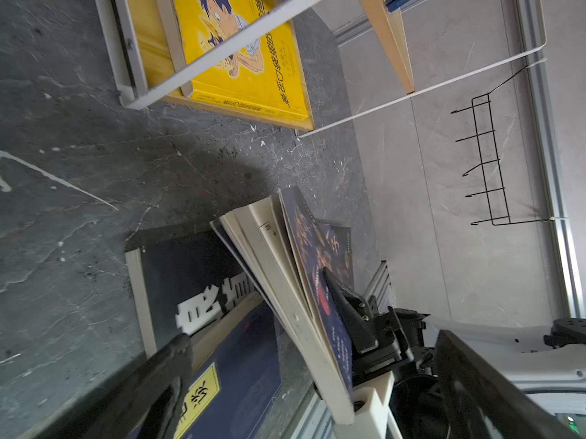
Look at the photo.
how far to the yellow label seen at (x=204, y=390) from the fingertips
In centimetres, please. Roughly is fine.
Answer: Around 16 cm
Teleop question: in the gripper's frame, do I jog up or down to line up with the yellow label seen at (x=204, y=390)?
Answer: Down
